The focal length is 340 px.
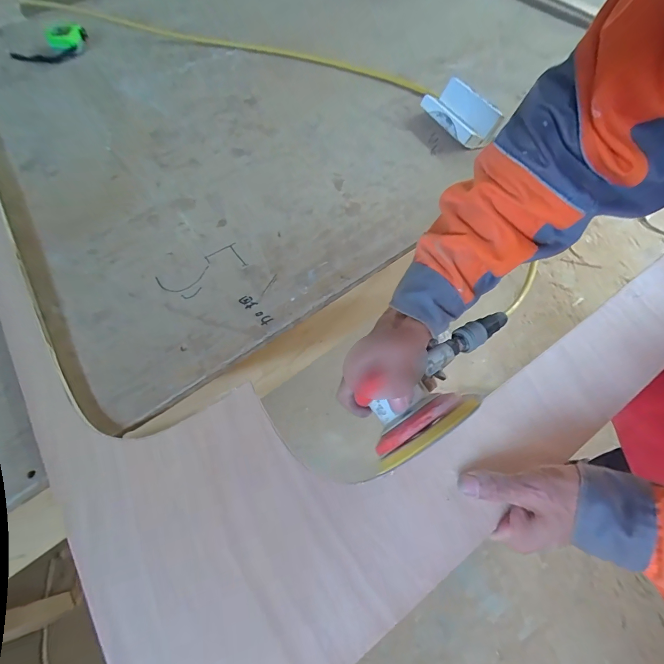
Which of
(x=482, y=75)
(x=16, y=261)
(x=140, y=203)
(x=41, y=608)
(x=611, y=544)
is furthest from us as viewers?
(x=41, y=608)

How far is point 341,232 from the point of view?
46.3 cm

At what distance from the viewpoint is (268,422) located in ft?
1.122

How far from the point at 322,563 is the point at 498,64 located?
0.932 m

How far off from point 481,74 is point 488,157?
53.5 centimetres

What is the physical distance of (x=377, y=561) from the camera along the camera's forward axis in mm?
289

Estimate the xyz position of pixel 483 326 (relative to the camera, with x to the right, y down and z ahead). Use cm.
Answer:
(16.6, -0.6, 37.4)

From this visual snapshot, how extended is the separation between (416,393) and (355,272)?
0.177 metres

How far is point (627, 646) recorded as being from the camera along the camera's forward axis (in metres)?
0.868

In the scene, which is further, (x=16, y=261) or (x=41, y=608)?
(x=41, y=608)

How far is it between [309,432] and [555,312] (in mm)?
1089

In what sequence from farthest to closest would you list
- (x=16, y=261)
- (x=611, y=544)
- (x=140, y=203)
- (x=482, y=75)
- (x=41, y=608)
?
(x=41, y=608) → (x=482, y=75) → (x=140, y=203) → (x=16, y=261) → (x=611, y=544)

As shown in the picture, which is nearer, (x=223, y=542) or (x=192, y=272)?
(x=223, y=542)

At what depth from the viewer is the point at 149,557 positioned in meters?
0.282

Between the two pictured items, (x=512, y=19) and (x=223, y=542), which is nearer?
(x=223, y=542)

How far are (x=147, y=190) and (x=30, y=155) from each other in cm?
22.8

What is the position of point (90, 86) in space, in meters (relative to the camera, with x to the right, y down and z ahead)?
(-0.463, -0.469, 0.650)

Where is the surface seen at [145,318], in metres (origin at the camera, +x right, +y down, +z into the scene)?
(-0.221, -0.016, 0.403)

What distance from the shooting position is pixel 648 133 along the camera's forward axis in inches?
10.66

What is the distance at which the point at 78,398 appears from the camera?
35.3 cm

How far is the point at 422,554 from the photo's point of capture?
29.3cm

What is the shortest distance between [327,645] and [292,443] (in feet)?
2.880

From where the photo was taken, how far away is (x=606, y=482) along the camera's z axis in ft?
0.919
